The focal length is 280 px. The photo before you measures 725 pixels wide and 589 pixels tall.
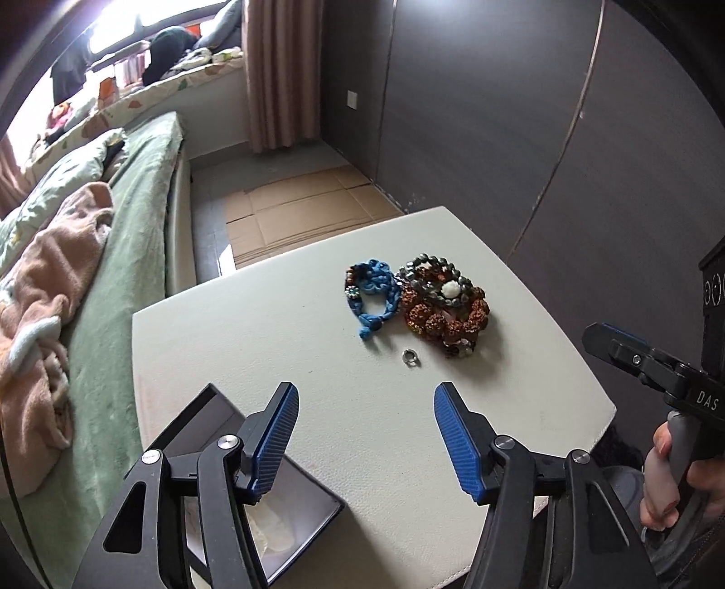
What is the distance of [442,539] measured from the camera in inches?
6.02

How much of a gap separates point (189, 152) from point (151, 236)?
1276 millimetres

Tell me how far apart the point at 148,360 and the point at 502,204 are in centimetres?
79.4

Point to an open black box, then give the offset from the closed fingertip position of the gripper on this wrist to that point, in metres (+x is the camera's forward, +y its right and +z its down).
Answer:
(290,535), offset (0.020, -0.053, 0.125)

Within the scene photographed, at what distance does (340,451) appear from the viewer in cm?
19.5

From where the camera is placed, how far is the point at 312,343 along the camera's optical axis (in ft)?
0.806

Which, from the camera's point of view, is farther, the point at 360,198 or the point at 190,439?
the point at 360,198

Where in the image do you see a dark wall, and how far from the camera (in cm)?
[521, 113], 44.5 cm

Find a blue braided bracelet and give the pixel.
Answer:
[374, 297]

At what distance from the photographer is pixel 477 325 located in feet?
0.776

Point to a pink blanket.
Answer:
(41,290)

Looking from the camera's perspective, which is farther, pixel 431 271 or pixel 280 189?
pixel 280 189

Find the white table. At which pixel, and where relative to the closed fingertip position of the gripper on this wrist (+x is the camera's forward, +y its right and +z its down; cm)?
(281,335), offset (11.7, -7.6, -1.6)

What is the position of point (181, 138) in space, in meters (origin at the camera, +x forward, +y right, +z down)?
(0.882, -0.841, -0.814)

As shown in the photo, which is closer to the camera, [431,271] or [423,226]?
[431,271]

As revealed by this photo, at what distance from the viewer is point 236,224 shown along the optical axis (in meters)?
1.006

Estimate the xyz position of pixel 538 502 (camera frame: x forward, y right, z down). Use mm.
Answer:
(162, 148, 159)

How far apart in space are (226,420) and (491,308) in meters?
0.275

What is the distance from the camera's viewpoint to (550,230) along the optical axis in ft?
1.745

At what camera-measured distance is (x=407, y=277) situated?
0.840 feet

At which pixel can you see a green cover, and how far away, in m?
(132, 236), 0.332 m

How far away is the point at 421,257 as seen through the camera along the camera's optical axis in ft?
0.903

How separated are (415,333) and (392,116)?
0.985 m
